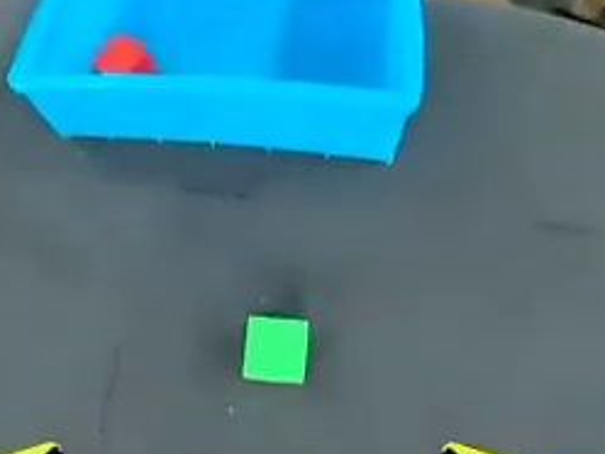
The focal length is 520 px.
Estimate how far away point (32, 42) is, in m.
0.26
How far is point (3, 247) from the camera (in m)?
0.29
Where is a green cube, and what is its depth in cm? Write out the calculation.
Location: (274, 347)
Edge pixels: (273, 385), (279, 316)
Apparent size = sqrt((279 - 273)^2 + (385 - 316)^2) = 69 px
Actual size ≈ 3.2 cm
Distance from the camera = focal length * actual size / apparent size = 520 * 3.2 / 69 = 24.1 cm
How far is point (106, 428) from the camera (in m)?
0.26
